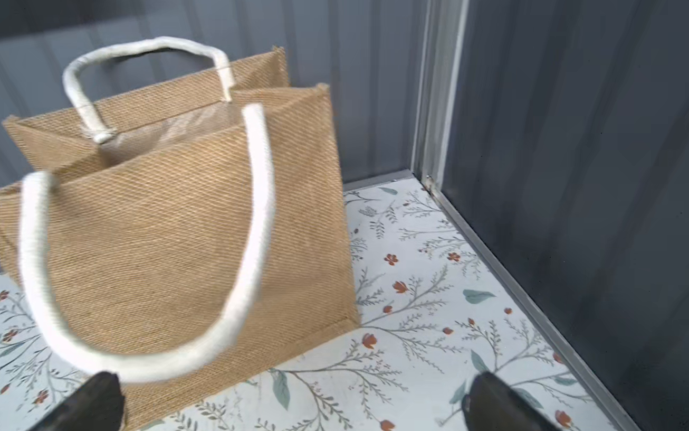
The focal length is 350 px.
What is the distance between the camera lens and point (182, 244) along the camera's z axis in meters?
0.25

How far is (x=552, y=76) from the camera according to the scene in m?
0.35

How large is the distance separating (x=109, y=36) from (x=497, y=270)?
1.721 feet

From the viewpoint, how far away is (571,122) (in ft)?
1.12

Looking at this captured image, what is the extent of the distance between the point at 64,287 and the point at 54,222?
50mm

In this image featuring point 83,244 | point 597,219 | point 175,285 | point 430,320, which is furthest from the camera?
point 430,320

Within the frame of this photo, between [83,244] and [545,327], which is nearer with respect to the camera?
[83,244]

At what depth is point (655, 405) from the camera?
1.097 ft

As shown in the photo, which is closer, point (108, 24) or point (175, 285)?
point (175, 285)

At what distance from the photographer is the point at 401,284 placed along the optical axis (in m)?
0.43

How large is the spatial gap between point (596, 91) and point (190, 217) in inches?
13.12

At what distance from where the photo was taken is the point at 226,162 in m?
0.23

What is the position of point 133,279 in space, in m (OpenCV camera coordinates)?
(-0.156, 0.043, 0.246)

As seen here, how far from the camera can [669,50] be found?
0.26 meters

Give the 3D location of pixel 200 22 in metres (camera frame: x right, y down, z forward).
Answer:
(-0.172, -0.213, 0.388)

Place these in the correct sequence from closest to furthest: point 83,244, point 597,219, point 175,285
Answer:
point 83,244
point 175,285
point 597,219

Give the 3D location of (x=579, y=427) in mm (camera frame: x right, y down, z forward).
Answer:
(187, 159, 329)

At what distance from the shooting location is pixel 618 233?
326mm

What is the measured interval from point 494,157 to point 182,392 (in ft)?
1.37

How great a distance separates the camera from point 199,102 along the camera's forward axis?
325 mm

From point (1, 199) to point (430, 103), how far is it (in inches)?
19.74

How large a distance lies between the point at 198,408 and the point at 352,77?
0.42 meters
